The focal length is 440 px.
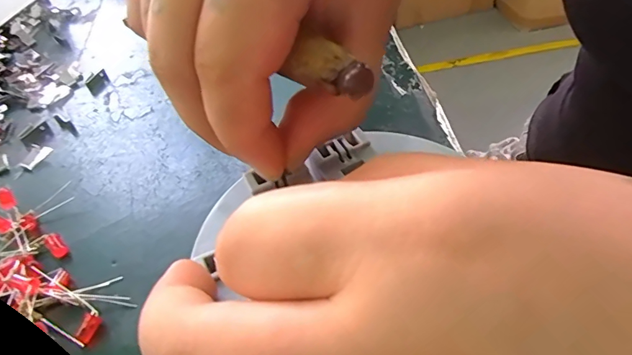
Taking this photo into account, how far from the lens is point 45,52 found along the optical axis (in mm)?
268

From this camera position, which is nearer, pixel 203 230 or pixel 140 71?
pixel 203 230

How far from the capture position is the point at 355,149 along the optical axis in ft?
0.497

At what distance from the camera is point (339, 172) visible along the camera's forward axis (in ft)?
0.487

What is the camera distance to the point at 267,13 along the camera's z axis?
105mm

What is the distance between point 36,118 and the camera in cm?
22.4

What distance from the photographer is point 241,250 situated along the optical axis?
0.271 feet

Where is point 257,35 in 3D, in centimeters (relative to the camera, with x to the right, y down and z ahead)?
(-1.4, -3.5, 10.6)

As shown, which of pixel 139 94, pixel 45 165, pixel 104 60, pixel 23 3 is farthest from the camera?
pixel 23 3

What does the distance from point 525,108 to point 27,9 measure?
1.413 ft

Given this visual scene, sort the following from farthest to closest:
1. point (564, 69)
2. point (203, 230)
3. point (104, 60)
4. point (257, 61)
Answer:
point (564, 69)
point (104, 60)
point (203, 230)
point (257, 61)

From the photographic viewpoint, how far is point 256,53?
108 mm

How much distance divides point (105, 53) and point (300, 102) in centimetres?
18.2

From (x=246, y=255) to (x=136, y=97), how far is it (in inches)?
6.82

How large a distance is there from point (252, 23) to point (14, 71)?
21.8 centimetres

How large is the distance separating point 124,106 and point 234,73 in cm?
13.6

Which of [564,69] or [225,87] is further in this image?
[564,69]

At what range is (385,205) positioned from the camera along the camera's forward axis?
74 millimetres

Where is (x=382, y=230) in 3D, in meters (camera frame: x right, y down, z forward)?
(0.011, 0.009, 0.072)

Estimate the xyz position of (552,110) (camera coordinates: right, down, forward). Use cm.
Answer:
(17.4, -4.9, 32.2)

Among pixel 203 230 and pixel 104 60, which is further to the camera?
pixel 104 60

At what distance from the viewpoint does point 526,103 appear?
43.8cm

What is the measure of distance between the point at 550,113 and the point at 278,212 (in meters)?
0.303
